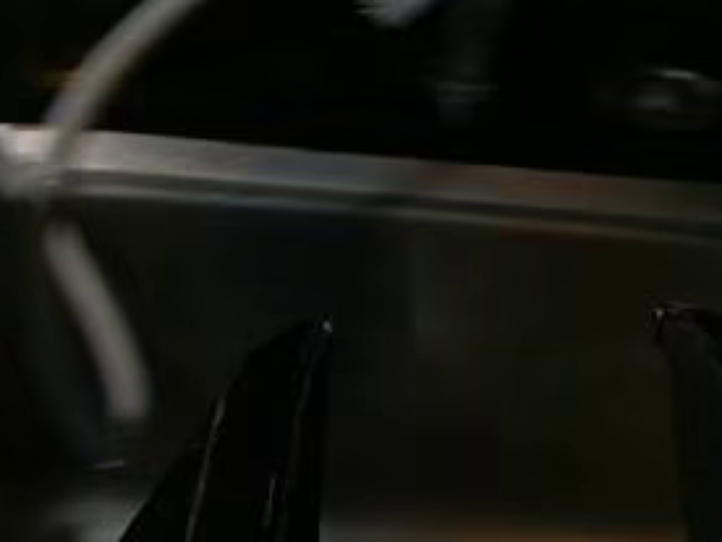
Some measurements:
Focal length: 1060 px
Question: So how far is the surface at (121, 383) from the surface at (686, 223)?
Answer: 25.7 cm

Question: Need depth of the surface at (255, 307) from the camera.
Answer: 49.2 cm

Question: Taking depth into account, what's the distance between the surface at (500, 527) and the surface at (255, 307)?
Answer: 17.1 cm

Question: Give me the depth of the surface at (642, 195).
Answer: 48.5 cm

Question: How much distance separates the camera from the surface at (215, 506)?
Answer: 7.8 cm

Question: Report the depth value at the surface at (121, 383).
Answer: 41.5 cm

